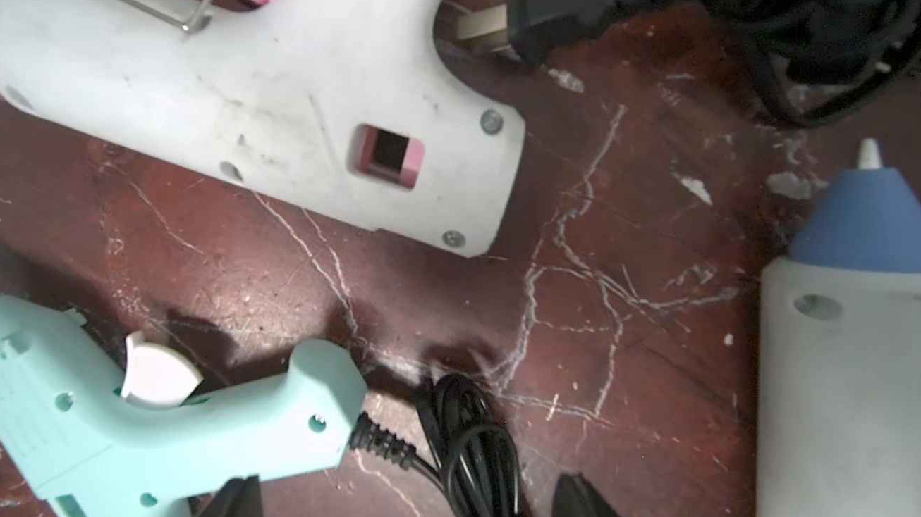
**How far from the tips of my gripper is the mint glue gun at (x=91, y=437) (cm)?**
Something like 11.2cm.

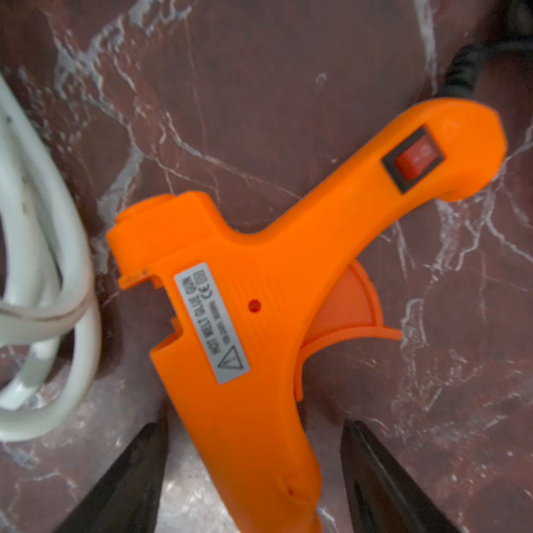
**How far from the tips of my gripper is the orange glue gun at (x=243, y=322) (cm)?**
Something like 4.1cm.

